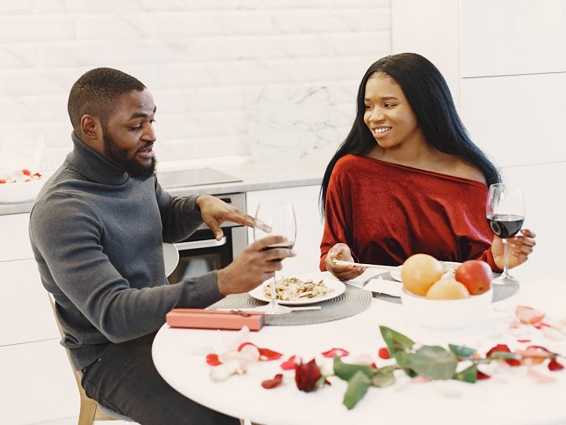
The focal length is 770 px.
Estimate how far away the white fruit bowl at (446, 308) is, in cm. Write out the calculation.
Edges: (401, 304), (491, 304)
Real span ≈ 19.1 cm
Span in the image = 491 − 401 = 90 px
Distance = focal length × real span / span in the image = 770 × 19.1 / 90 = 163.4 cm
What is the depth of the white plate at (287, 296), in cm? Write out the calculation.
Edges: (248, 293), (346, 286)
Real span ≈ 24.8 cm
Span in the image = √((346 − 248)² + (293 − 286)²) = 98 px
Distance = focal length × real span / span in the image = 770 × 24.8 / 98 = 194.9 cm
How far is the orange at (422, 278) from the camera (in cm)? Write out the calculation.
Edges: (434, 257), (405, 290)
Real span ≈ 9.4 cm
Span in the image = √((434 − 405)² + (290 − 257)²) = 44 px
Distance = focal length × real span / span in the image = 770 × 9.4 / 44 = 164.5 cm
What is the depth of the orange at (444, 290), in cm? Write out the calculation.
Edges: (425, 296), (469, 294)
Real span ≈ 9.4 cm
Span in the image = √((469 − 425)² + (296 − 294)²) = 44 px
Distance = focal length × real span / span in the image = 770 × 9.4 / 44 = 164.5 cm
